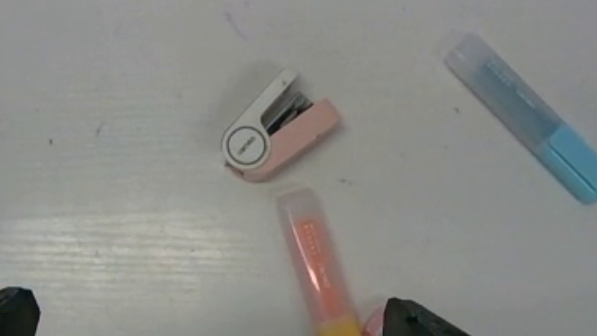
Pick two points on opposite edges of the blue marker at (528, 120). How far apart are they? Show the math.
Real span ≈ 2.3 cm
Edge pixels: (515, 135), (545, 104)
Apparent span = √((545 - 515)² + (135 - 104)²) = 43 px
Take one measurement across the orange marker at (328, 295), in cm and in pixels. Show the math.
Real span ≈ 2.2 cm
Edge pixels: (307, 302), (346, 290)
Apparent span = √((346 - 307)² + (302 - 290)²) = 41 px
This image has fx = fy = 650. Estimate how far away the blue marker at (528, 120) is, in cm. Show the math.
Depth = focal length · real span / apparent span = 650 · 2.3 / 43 = 34.8 cm
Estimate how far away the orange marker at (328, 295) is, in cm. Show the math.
Depth = focal length · real span / apparent span = 650 · 2.2 / 41 = 34.9 cm
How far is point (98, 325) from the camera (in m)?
0.36
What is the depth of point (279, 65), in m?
0.37
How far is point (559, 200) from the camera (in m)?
0.37
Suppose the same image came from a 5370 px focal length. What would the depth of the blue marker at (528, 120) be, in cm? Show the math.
Depth = focal length · real span / apparent span = 5370 · 2.3 / 43 = 287.2 cm
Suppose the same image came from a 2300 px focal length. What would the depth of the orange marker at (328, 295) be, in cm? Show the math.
Depth = focal length · real span / apparent span = 2300 · 2.2 / 41 = 123.4 cm
